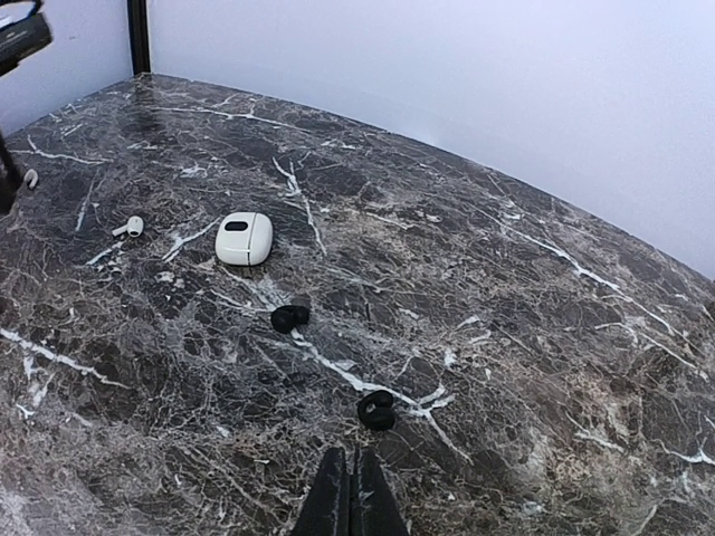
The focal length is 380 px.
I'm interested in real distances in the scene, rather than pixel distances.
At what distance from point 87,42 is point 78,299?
619 millimetres

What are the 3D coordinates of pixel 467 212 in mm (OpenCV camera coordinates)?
(130, -61, 396)

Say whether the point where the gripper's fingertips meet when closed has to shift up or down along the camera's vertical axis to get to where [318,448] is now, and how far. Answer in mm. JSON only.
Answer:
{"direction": "down", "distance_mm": 52}

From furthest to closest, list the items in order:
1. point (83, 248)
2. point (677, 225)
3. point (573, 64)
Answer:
point (677, 225)
point (573, 64)
point (83, 248)

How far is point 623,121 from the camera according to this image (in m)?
0.383

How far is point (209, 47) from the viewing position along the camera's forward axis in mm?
593

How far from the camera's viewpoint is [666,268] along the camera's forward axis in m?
0.391

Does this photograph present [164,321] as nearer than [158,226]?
Yes

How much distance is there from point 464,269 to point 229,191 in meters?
0.239

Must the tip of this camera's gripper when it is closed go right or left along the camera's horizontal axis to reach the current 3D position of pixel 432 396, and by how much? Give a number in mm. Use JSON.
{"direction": "right", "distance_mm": 56}

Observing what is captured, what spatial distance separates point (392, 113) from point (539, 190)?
0.784 feet

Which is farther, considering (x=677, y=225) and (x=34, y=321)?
(x=677, y=225)

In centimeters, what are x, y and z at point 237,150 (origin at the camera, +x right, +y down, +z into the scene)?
(-13.1, -14.2, 43.1)

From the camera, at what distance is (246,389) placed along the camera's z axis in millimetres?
226

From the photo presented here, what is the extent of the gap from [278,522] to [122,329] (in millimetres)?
168

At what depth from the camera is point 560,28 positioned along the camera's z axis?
35.8cm

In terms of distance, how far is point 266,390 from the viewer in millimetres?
227

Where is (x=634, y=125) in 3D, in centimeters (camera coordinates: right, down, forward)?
(37.5, -18.7, 37.9)

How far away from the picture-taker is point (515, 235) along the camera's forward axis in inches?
15.01

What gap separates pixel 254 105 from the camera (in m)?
0.538

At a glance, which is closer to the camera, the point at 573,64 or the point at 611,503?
the point at 611,503

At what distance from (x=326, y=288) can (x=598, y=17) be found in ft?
1.491

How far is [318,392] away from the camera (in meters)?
0.231

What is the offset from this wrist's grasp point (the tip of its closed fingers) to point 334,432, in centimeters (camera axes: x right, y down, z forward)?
(-0.8, 4.5, 12.0)

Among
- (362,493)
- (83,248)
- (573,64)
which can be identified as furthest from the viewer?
(573,64)

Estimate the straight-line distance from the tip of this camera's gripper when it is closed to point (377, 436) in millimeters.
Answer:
131

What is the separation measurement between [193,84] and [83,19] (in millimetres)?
284
